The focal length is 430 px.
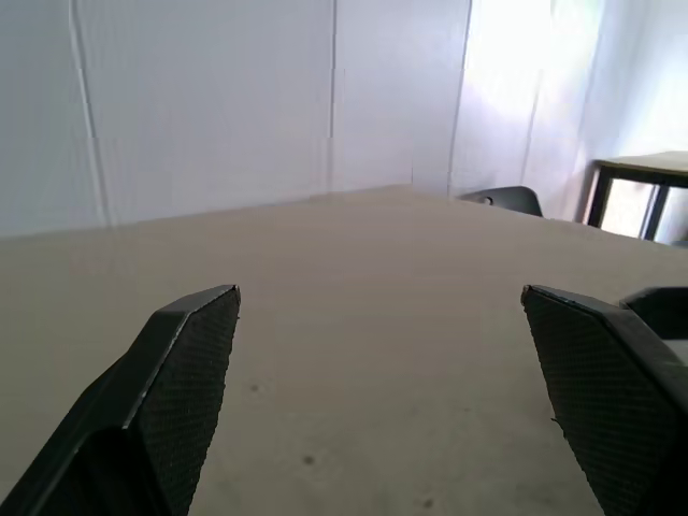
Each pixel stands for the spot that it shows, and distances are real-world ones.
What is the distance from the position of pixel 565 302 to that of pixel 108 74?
23.28 inches

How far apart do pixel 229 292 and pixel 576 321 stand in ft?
0.241

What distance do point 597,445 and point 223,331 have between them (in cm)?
7.6

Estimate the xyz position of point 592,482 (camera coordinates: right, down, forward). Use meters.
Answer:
(0.045, 0.040, 0.076)

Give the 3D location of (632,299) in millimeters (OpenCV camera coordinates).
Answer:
(152, 19, 219)

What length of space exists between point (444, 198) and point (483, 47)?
0.423 meters

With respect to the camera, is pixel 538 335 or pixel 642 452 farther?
pixel 538 335

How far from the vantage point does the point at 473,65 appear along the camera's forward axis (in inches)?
37.90

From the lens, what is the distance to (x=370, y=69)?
0.788 m

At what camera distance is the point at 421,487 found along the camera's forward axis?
7.48 inches

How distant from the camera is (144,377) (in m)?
0.063

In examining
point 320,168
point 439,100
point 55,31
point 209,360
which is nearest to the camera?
point 209,360

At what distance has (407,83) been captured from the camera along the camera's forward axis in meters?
0.855

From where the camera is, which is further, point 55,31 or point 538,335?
point 55,31

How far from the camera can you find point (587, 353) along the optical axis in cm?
7.7

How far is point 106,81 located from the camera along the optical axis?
0.511 meters

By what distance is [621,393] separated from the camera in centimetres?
6.8

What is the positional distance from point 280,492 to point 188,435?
0.131 metres

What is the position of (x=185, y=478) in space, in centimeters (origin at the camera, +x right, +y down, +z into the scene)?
(-2.7, 3.7, 7.2)

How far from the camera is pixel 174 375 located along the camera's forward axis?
0.226 ft

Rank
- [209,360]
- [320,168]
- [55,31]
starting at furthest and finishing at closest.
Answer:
1. [320,168]
2. [55,31]
3. [209,360]

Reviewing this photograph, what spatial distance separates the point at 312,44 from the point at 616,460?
0.754 m

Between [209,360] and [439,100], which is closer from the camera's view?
[209,360]
